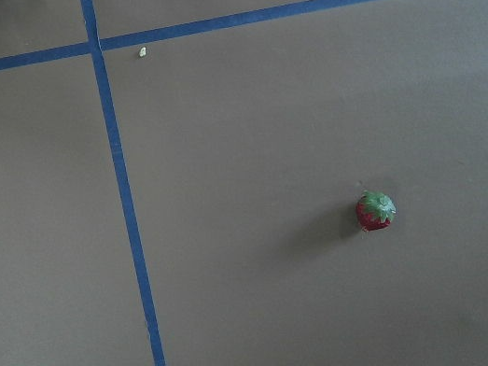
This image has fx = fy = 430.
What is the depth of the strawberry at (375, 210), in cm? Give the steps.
Actual size ≈ 3.1 cm
Edges: (372, 191), (379, 228)
Apparent size = sqrt((379 - 372)^2 + (228 - 191)^2) = 38 px
Distance = focal length * actual size / apparent size = 430 * 3.1 / 38 = 35.1 cm
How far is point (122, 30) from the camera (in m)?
0.37
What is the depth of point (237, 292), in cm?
39.4
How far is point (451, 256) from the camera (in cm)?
39.3
